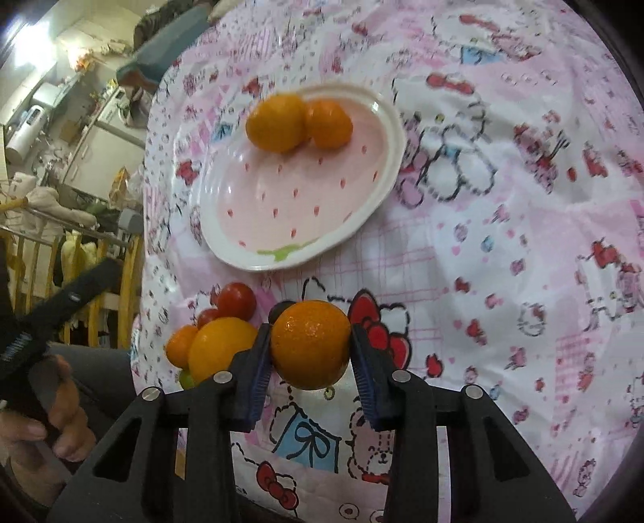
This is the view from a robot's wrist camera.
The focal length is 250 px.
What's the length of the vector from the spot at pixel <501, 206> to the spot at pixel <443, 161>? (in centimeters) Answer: Roughly 5.0 centimeters.
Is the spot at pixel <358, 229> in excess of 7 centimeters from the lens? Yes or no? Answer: Yes.
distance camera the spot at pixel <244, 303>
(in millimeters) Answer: Roughly 190 millimeters.
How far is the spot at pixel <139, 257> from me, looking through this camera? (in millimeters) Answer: Roughly 1237 millimeters.
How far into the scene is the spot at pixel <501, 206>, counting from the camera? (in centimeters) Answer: Roughly 11.2 centimeters.
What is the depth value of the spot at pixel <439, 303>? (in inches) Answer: Roughly 4.9 inches.
